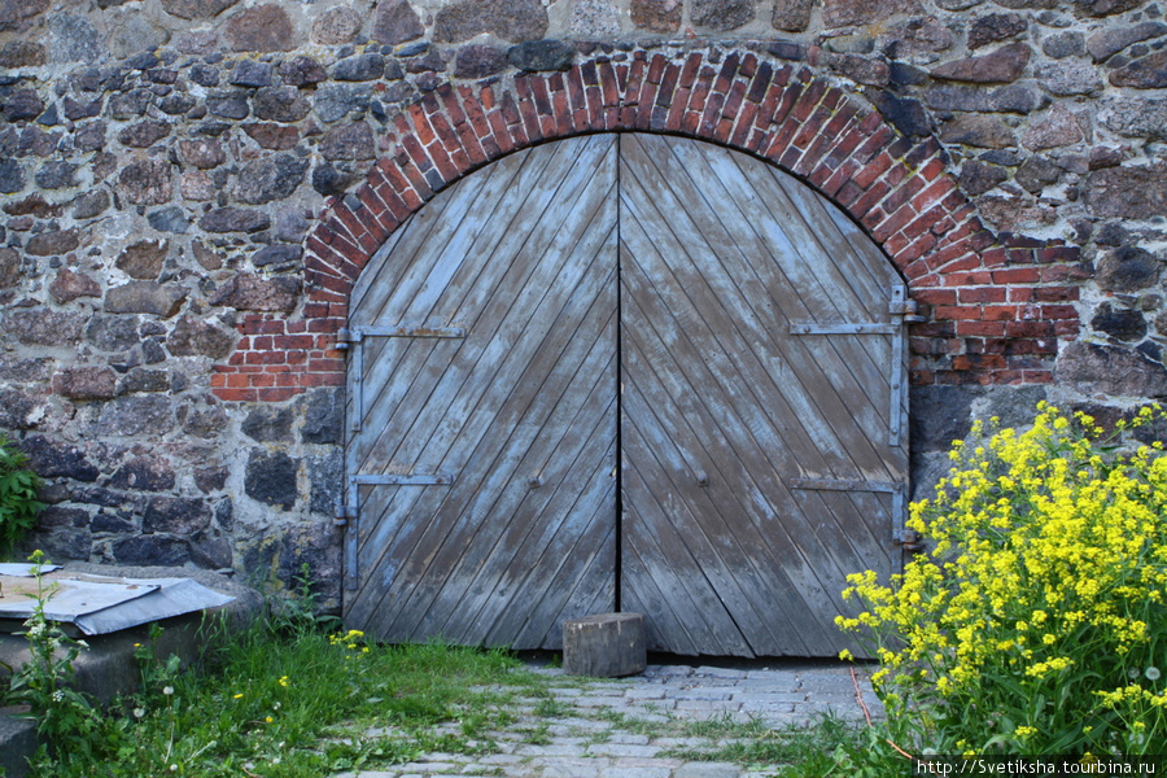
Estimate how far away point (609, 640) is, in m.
4.57
